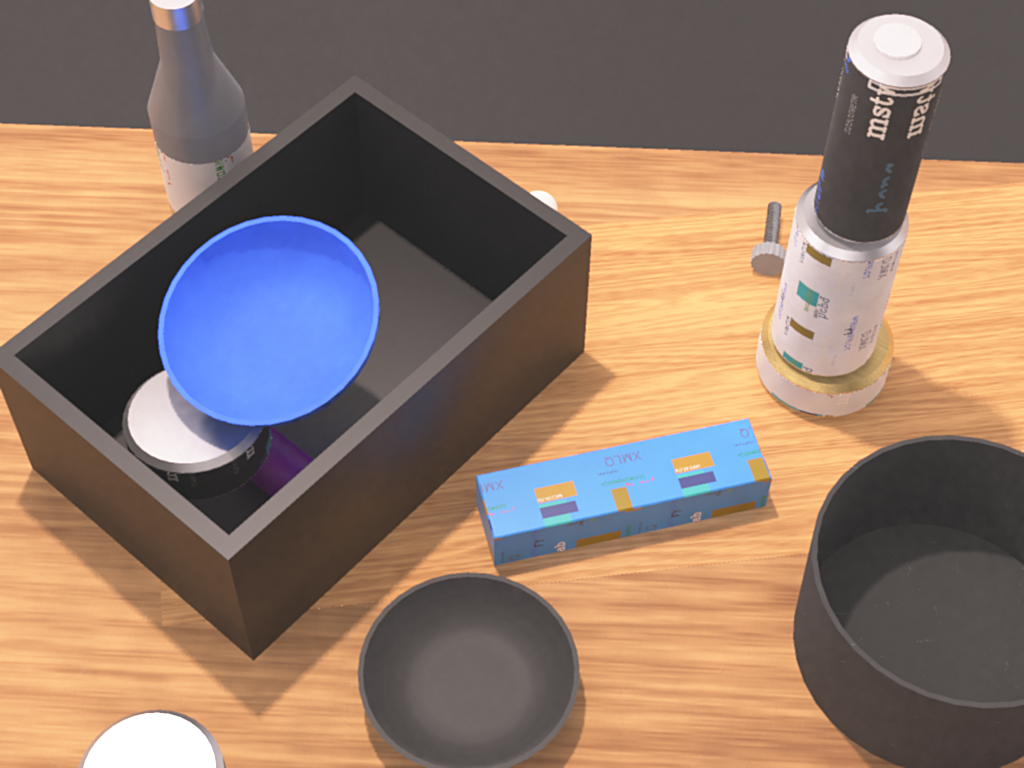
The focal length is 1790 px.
- The box at 622,491 — depth?
a. 223 centimetres
b. 108 centimetres
- b
- Please tell me the depth of the bolt at 770,249 as seen from the camera.
a. 120 centimetres
b. 66 centimetres
c. 219 centimetres
- a
- I'd like the distance from the camera to the coin at 897,41.
a. 93 centimetres
b. 63 centimetres
- a
